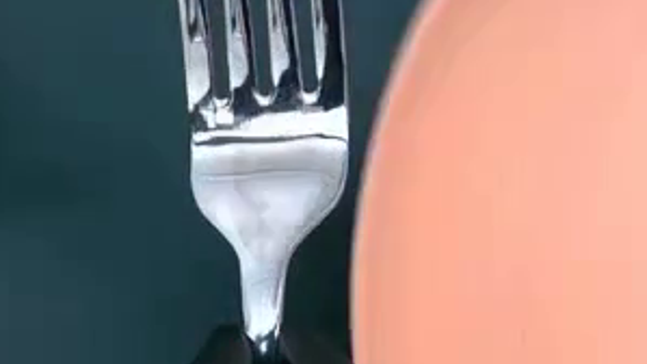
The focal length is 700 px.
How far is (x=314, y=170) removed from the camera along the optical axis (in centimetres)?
11.2

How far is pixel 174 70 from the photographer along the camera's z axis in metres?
0.20

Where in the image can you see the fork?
[243, 50]

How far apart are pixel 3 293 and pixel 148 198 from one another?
53mm

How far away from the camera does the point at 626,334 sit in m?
0.18

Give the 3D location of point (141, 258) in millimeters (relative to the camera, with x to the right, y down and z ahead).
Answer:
(-52, 22, 197)

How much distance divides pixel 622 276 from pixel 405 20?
0.275 feet

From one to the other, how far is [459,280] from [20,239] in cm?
12.3

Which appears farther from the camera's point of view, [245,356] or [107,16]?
[107,16]

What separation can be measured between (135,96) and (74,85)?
0.061ft

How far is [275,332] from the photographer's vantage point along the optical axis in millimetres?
98

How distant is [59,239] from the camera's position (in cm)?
19.6

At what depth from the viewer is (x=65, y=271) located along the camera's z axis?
0.20 m

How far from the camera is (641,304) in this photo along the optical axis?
0.610 ft

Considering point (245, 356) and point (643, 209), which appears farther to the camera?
point (643, 209)

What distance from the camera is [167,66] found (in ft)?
0.65

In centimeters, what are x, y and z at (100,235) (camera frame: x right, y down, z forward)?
(-6.5, 1.5, 19.7)

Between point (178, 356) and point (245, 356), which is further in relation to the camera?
point (178, 356)
